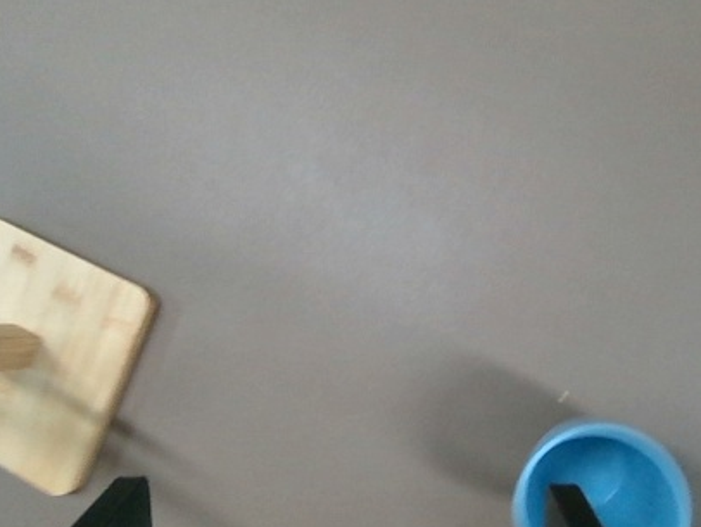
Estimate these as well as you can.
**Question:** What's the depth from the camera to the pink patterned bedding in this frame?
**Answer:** I can't tell, because I don't see any pink patterned bedding.

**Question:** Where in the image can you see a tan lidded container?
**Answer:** No tan lidded container in view, so I can't say.

